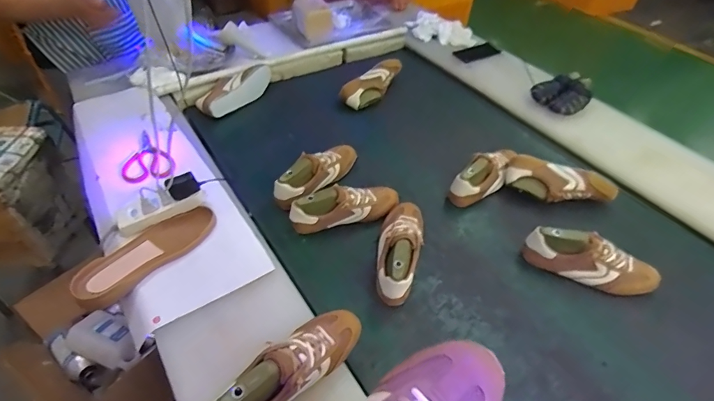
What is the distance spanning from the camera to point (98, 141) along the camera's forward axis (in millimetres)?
980

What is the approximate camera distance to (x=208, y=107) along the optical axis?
1.13m

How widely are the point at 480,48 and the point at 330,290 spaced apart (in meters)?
1.10

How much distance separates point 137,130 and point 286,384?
0.80 m

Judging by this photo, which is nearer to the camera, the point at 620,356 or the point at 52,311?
the point at 620,356

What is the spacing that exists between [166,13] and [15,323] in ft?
4.13

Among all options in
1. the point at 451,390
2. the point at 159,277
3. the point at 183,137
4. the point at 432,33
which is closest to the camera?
the point at 451,390

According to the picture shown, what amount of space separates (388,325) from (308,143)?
22.86 inches

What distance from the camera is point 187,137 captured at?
3.819ft

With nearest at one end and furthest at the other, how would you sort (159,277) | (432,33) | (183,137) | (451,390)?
1. (451,390)
2. (159,277)
3. (183,137)
4. (432,33)

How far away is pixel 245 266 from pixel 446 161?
598 mm

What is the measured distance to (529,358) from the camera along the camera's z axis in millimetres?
724

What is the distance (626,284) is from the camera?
81.0 cm

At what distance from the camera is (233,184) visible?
3.011 feet

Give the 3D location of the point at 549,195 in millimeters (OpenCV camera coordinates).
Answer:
(462, -12, 980)

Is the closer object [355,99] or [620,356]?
[620,356]

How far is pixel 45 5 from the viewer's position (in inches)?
41.23

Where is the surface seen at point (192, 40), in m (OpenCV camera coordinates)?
(-0.510, -0.496, 1.221)

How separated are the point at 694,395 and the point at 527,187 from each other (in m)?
0.49

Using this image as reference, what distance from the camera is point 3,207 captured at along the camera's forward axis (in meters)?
1.08

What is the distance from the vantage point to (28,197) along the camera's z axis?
114.5 centimetres

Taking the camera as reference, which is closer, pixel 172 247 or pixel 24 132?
pixel 172 247

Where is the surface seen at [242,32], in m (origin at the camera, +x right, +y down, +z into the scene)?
(-0.388, -0.571, 1.350)
